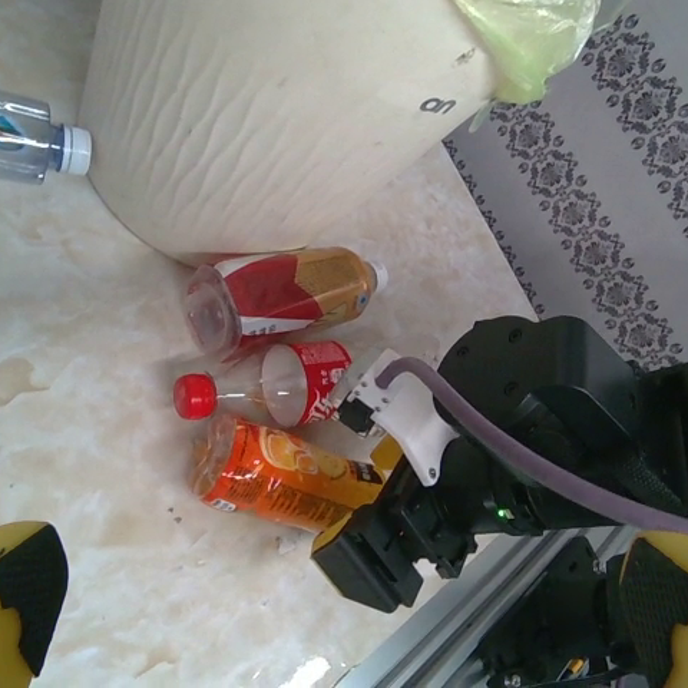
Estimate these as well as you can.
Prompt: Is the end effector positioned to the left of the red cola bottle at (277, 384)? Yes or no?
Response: no

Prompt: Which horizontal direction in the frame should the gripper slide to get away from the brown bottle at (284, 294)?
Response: right

